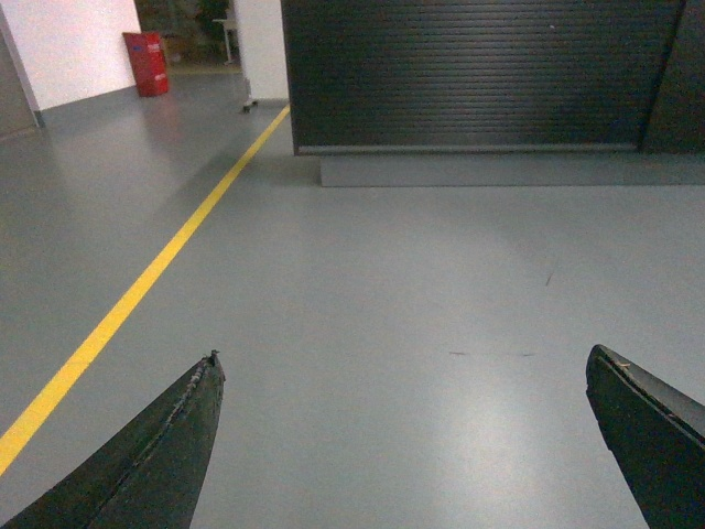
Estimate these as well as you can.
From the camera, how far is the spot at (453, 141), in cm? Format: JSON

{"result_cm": 163}

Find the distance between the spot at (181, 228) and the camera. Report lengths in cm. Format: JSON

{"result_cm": 157}

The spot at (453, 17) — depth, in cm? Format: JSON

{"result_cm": 144}

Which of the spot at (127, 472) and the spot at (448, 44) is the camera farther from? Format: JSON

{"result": "spot at (448, 44)"}

